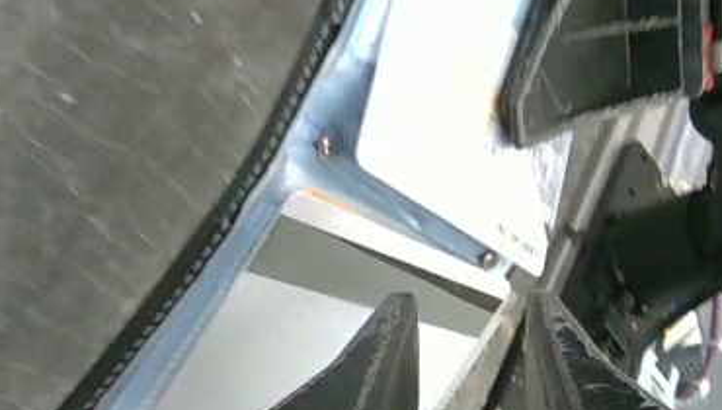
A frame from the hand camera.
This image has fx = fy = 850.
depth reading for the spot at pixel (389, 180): 17.2 cm.
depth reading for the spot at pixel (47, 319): 28.5 cm.
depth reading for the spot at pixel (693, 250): 45.3 cm.
